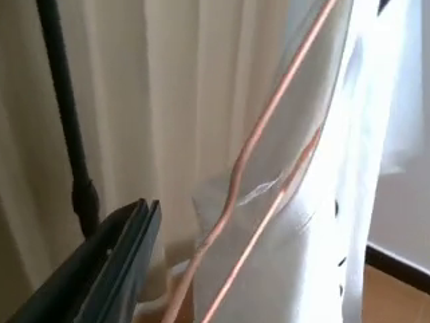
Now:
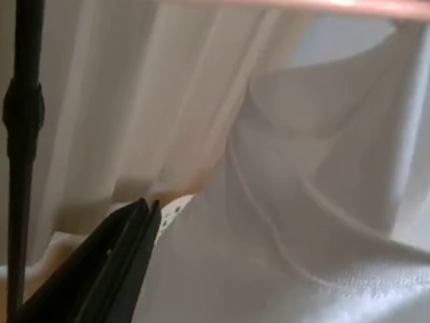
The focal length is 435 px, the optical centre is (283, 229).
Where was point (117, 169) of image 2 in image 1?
[161, 234]
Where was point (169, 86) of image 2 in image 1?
[179, 154]
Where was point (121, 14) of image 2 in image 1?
[125, 114]
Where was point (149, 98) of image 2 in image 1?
[167, 168]
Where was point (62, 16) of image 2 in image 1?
[86, 132]
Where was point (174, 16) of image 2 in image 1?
[164, 100]
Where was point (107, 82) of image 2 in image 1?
[132, 167]
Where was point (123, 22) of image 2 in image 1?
[129, 118]
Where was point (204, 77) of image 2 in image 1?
[204, 136]
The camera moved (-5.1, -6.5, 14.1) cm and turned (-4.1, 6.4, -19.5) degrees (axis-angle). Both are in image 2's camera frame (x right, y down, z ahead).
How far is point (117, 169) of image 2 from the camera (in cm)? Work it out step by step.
In image 1: (161, 234)
Lens distortion: small
With the camera's turn undone = (161, 234) rotated by (4.1, -6.4, 19.5) degrees = (118, 152)
Disparity in y = 152 - 169 = -17 px
Pixels from centre = 152 - 229 = -77 px
Depth = (focal length × move down - pixels from centre × move ahead) / disparity = (435 × (-6.5) - (-77) × 14.1) / (-17) = (-2827.5 - (-1085.7)) / (-17) = -1741.8 / (-17) = 102.5 cm
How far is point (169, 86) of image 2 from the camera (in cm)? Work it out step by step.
In image 1: (179, 154)
Lens distortion: small
With the camera's turn undone = (179, 154) rotated by (4.1, -6.4, 19.5) degrees = (163, 79)
Disparity in y = 79 - 86 = -7 px, too small to triangulate
Estimated depth ≈ 90.1 cm
